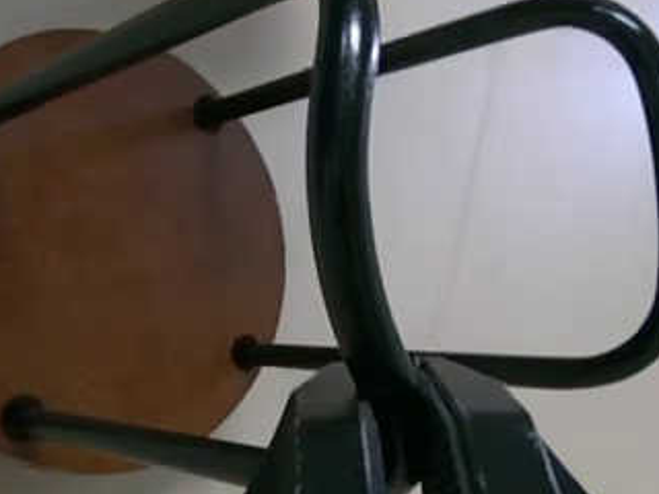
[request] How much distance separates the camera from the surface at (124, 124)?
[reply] In camera coordinates, the surface at (124, 124) has a depth of 20.2 centimeters.
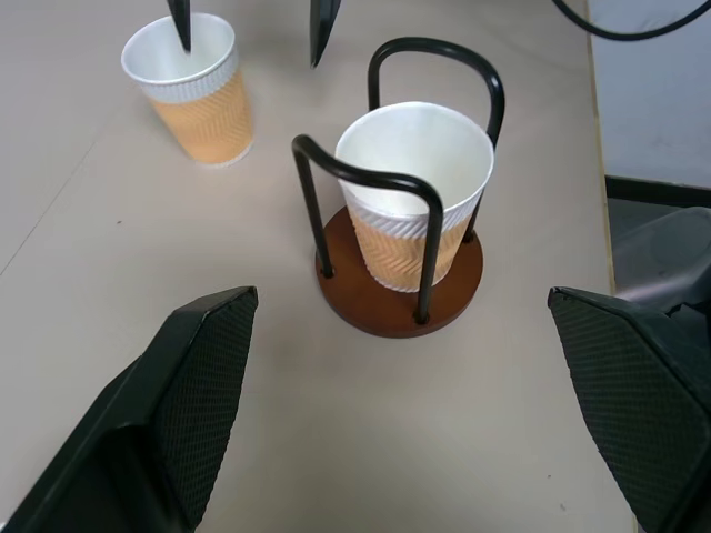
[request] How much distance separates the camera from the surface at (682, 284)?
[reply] In camera coordinates, the surface at (682, 284) has a depth of 36.4 centimeters.
